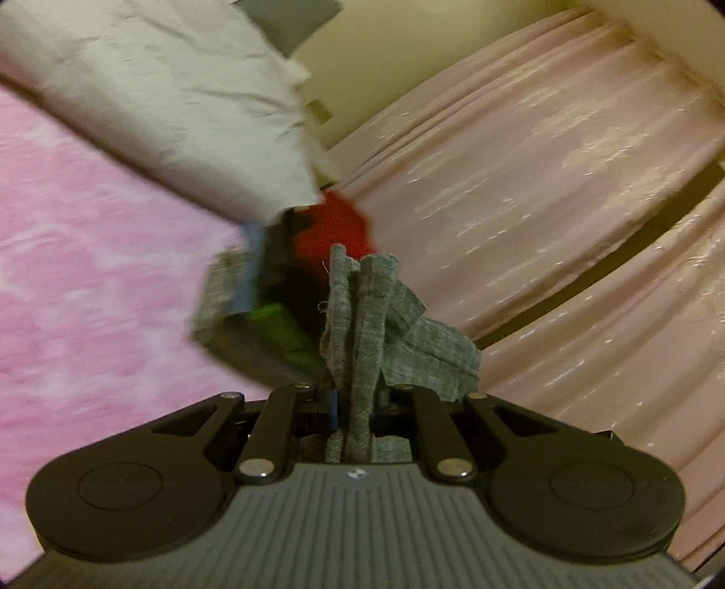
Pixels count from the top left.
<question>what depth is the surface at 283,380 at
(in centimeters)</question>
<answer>52.7 centimeters</answer>
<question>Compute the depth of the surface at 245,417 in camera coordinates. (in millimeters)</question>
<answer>86 millimeters</answer>
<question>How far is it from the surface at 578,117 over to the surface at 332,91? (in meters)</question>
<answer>1.183 meters</answer>
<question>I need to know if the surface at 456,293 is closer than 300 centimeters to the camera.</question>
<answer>yes</answer>
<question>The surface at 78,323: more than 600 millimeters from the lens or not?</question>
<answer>no</answer>
